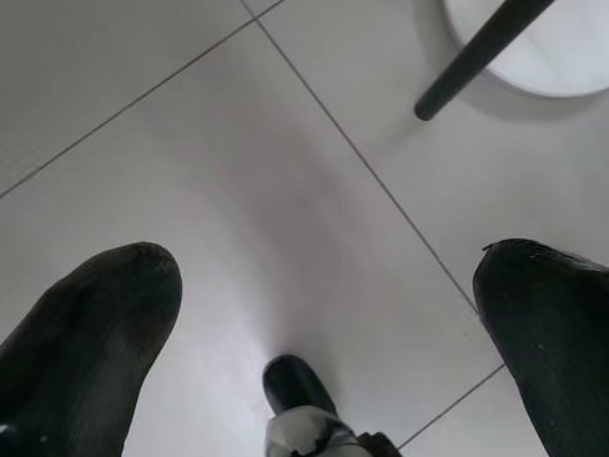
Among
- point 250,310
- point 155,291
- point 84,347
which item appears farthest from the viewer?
point 250,310

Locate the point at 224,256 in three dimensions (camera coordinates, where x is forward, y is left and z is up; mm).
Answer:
(650, 103, -37)

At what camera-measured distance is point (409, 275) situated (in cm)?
66.3

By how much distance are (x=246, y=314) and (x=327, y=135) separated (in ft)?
0.843

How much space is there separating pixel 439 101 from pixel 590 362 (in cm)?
61.3

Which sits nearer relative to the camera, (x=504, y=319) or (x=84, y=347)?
(x=84, y=347)

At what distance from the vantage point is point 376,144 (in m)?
0.685

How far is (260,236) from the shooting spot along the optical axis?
655 mm

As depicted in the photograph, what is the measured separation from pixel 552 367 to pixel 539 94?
2.238 feet

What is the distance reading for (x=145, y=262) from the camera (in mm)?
87

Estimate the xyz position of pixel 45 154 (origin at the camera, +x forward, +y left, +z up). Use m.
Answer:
(0.650, 0.339, 0.097)

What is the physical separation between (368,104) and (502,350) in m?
0.626

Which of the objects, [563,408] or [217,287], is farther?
[217,287]

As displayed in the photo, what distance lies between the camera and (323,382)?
0.644 metres

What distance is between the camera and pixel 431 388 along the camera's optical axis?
65.3 cm

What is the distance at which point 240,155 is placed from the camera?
0.668 m

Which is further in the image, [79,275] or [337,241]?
[337,241]

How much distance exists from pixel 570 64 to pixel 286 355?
52.5 cm

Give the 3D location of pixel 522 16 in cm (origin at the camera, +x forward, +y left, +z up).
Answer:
(43.1, -18.1, 17.6)

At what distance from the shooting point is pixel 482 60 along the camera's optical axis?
20.54 inches

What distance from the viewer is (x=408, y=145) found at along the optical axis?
27.11 inches

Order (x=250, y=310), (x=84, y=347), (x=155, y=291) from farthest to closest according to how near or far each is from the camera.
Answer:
(x=250, y=310), (x=155, y=291), (x=84, y=347)
